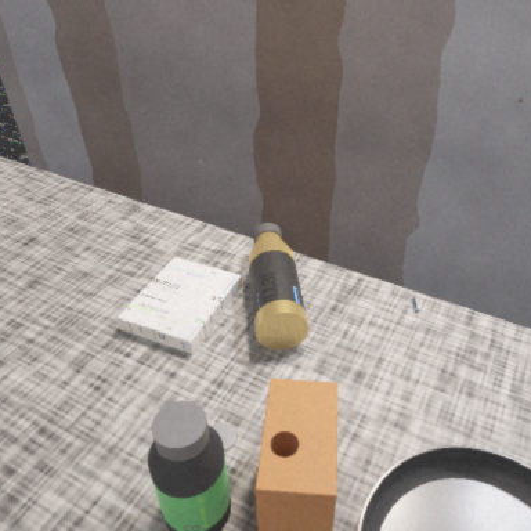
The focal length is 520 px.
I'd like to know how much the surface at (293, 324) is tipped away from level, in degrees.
90
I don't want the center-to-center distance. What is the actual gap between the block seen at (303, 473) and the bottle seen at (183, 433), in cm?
2.2
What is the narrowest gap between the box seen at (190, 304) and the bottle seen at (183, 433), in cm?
11.4
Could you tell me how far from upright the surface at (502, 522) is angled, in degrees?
90
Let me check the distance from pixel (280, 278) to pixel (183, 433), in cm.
20.2
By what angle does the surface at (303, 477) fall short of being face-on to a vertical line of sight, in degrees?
0
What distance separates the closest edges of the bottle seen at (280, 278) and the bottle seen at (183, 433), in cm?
11.9
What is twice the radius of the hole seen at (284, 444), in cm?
1.7
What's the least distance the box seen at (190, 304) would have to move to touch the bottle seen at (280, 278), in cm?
0.9
